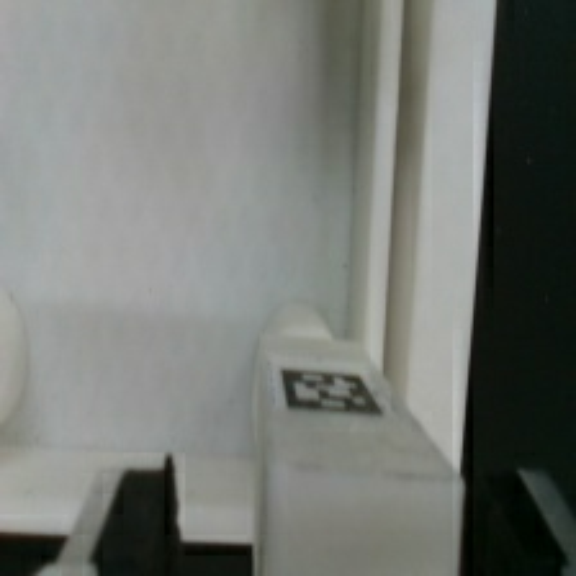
Less than 30 cm between the lens and the surface at (227, 240)?
[A] No
[B] Yes
Answer: B
Would you say the surface at (279, 317) sits under 8.9 cm away from the camera?
[A] No
[B] Yes
Answer: A
Can you tell how far the surface at (513, 140) is from the camera?
[A] 16.1 cm
[B] 11.4 cm
[C] 22.7 cm
[D] 32.0 cm
Answer: A
